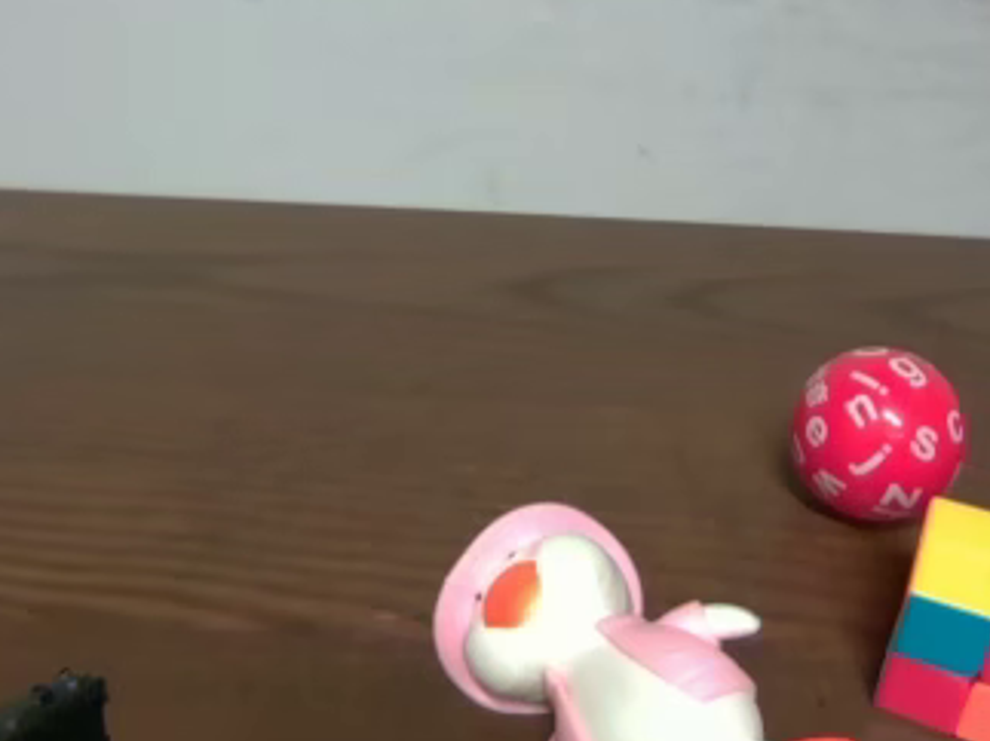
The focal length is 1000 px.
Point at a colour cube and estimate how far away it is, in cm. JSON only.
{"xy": [985, 665], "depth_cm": 27.8}
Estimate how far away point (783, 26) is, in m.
0.544
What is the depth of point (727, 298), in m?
0.530
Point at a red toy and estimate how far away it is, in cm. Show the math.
Position in the image: (878, 424)
Endpoints: (878, 347), (878, 519)
Size in the image = 519 - 347 = 172 px
Real size ~ 6.2 cm
Distance from the camera = focal length * real size / size in the image = 1000 * 6.2 / 172 = 36.0 cm
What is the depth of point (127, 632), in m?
0.317
